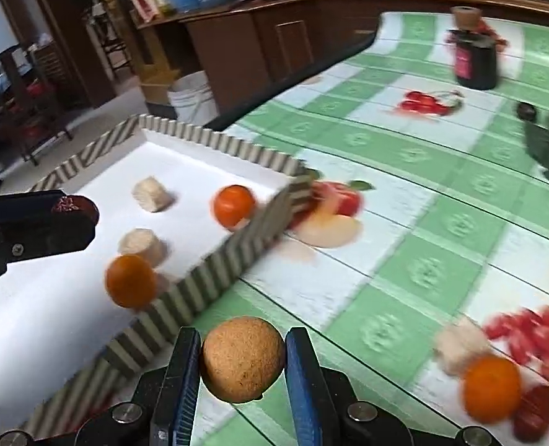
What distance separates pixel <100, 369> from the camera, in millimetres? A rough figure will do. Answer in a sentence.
It's about 174 millimeters away.
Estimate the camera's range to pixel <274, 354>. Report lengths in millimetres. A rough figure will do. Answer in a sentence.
It's about 109 millimeters away.
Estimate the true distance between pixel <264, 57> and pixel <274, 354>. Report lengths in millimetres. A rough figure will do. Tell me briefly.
Estimated: 1466 millimeters.
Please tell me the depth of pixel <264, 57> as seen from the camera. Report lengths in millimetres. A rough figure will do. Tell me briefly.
Somewhere near 1403 millimeters.
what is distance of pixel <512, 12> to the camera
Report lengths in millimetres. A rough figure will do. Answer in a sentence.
I'd estimate 810 millimeters.
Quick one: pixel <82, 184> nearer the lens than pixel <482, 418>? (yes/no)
No.
